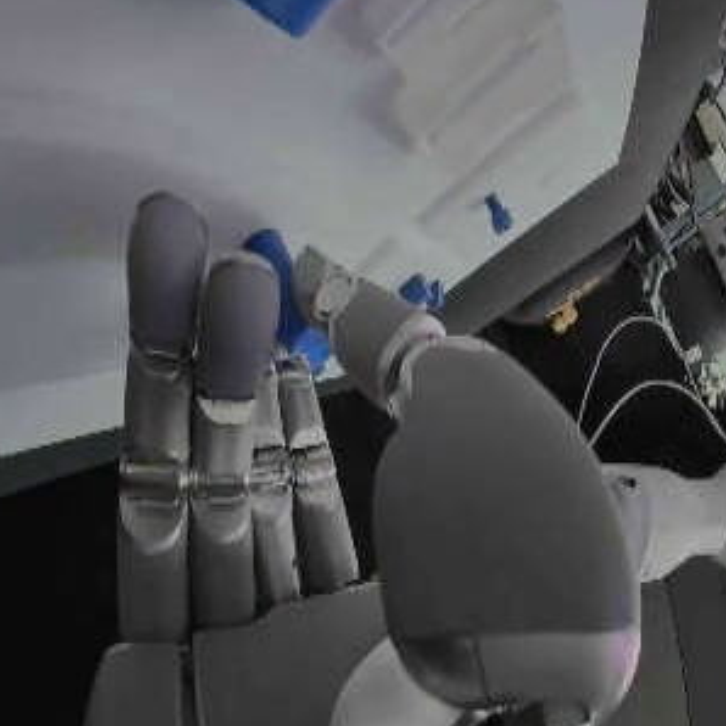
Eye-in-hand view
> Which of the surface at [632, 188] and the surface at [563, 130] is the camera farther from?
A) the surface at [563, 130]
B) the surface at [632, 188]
B
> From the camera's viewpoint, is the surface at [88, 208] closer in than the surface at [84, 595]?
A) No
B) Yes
B
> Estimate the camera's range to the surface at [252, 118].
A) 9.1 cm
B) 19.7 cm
A
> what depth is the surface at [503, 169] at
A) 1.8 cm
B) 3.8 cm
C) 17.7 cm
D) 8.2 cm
C
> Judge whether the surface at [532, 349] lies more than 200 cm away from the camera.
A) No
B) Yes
B
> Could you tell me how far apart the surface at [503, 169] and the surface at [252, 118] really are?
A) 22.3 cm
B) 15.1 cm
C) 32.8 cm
B
